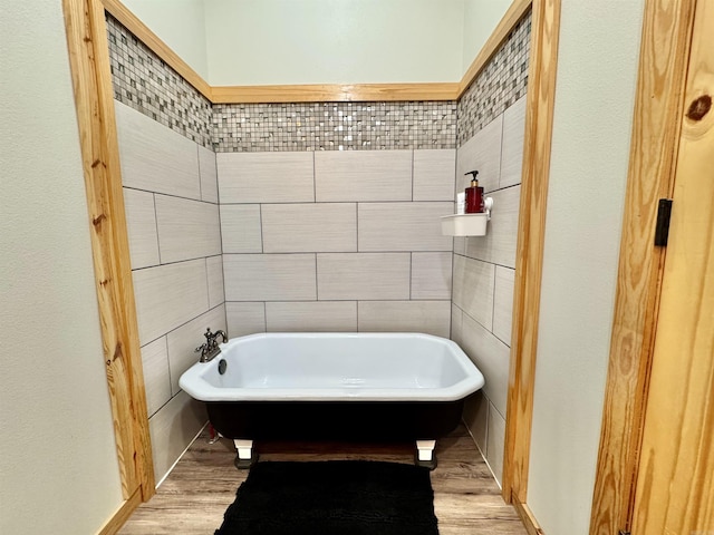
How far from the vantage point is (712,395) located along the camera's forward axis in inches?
24.0

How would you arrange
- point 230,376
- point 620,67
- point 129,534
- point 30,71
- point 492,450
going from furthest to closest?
point 230,376 → point 492,450 → point 129,534 → point 30,71 → point 620,67

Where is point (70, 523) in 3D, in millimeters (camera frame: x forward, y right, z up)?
(1055, -974, -871)

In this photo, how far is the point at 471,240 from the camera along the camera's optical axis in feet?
5.79

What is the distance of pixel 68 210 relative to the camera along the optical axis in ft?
3.43

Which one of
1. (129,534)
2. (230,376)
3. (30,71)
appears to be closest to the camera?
(30,71)

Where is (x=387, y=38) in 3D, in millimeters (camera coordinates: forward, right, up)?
(1948, 193, 1441)

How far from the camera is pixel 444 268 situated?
6.93 ft

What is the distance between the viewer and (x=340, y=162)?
6.69 ft

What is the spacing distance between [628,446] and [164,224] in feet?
6.18

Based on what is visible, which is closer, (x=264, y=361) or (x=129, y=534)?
(x=129, y=534)

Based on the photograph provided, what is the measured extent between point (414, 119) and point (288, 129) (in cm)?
82

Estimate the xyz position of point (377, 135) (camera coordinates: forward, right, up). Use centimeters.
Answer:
(202, 13, 86)

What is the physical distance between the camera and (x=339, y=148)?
79.8 inches

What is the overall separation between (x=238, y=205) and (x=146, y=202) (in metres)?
0.73

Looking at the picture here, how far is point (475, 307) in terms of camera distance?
1.72 m

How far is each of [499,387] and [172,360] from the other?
161 cm

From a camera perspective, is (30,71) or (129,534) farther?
(129,534)

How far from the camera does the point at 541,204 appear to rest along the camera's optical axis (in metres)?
1.09

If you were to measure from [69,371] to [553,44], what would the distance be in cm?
194

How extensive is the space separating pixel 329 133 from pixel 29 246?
1.58 m

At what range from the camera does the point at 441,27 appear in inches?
76.0
